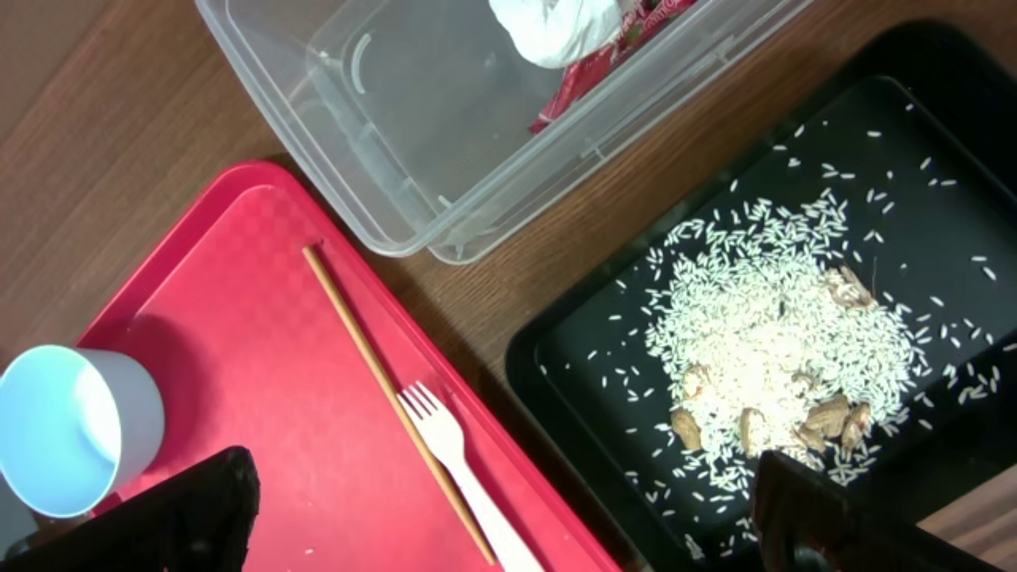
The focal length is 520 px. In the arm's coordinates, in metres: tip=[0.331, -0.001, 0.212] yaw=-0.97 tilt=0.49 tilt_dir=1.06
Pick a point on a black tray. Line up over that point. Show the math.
Black tray: pixel (954, 177)
Where the gripper would land: (589, 345)
Error right in the image ≈ 0.189 m
Error up in the image ≈ 0.094 m
Image right, in the arm's axes = (cos(yaw), sin(yaw)) = (cos(-0.97), sin(-0.97)) = (0.565, -0.825)
Image up, in the arm's axes = (-sin(yaw), cos(yaw)) = (0.825, 0.565)
Move = error right × image right + error up × image up = 0.189 × (0.565, -0.825) + 0.094 × (0.825, 0.565) = (0.184, -0.103) m
New position = tip + move = (0.331, -0.001) + (0.184, -0.103) = (0.515, -0.104) m
Length of the move = √(0.184² + (-0.103)²) = 0.211 m
Lined up to begin with (within 0.02 m)? 0.211 ≥ 0.02, so no
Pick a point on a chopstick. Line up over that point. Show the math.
Chopstick: pixel (374, 364)
Where the gripper would land: (589, 345)
Error right in the image ≈ -0.141 m
Error up in the image ≈ -0.018 m
Image right, in the arm's axes = (cos(yaw), sin(yaw)) = (cos(-0.97), sin(-0.97)) = (0.565, -0.825)
Image up, in the arm's axes = (-sin(yaw), cos(yaw)) = (0.825, 0.565)
Move = error right × image right + error up × image up = -0.141 × (0.565, -0.825) + (-0.018) × (0.825, 0.565) = (-0.095, 0.106) m
New position = tip + move = (0.331, -0.001) + (-0.095, 0.106) = (0.236, 0.105) m
Length of the move = √((-0.095)² + 0.106²) = 0.142 m
Lined up to begin with (within 0.02 m)? 0.142 ≥ 0.02, so no
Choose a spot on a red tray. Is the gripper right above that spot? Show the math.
Red tray: pixel (240, 320)
Where the gripper would land: (589, 345)
Error right in the image ≈ -0.253 m
Error up in the image ≈ 0.008 m
Image right, in the arm's axes = (cos(yaw), sin(yaw)) = (cos(-0.97), sin(-0.97)) = (0.565, -0.825)
Image up, in the arm's axes = (-sin(yaw), cos(yaw)) = (0.825, 0.565)
Move = error right × image right + error up × image up = -0.253 × (0.565, -0.825) + 0.008 × (0.825, 0.565) = (-0.136, 0.213) m
New position = tip + move = (0.331, -0.001) + (-0.136, 0.213) = (0.195, 0.212) m
Length of the move = √((-0.136)² + 0.213²) = 0.253 m
Lined up (within 0.02 m)? 0.253 ≥ 0.02, so no
